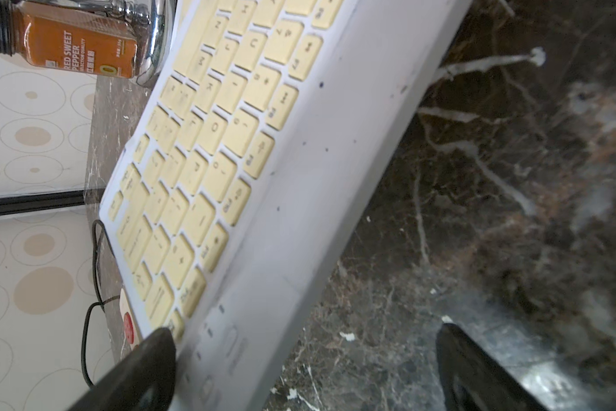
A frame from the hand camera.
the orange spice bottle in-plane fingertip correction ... 0.217 meters left / 0.069 meters up
